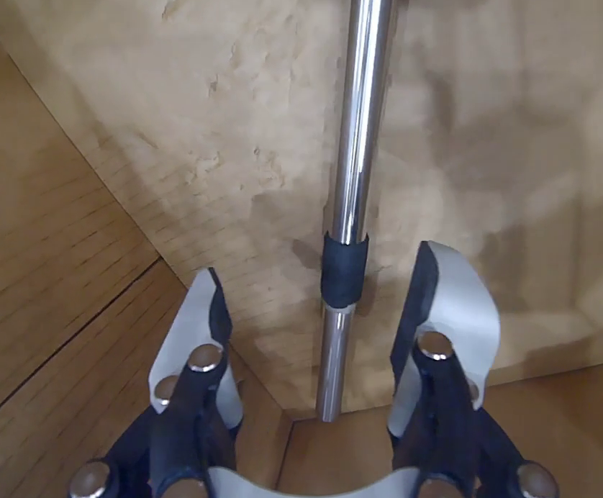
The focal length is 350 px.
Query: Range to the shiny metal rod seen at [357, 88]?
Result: About 11.0 centimeters from the camera.
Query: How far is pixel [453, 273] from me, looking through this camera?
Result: It's 9.3 centimeters away.
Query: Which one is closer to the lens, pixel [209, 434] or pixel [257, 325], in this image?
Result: Pixel [209, 434] is closer to the camera.
